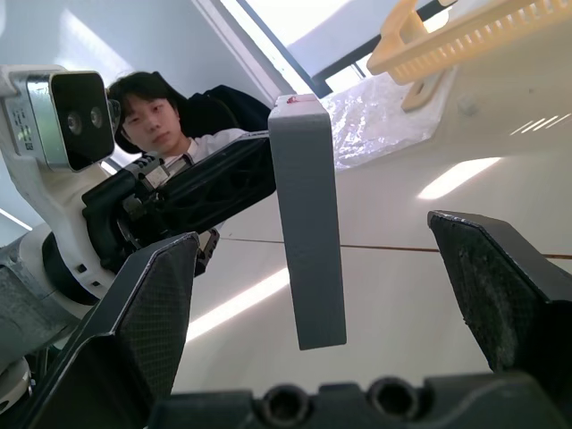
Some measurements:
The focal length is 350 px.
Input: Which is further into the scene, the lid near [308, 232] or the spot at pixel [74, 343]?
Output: the lid near [308, 232]
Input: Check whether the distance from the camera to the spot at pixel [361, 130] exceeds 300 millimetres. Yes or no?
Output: yes
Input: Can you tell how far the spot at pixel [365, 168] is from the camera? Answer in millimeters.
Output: 430 millimetres
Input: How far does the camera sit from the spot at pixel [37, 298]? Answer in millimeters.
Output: 169 millimetres
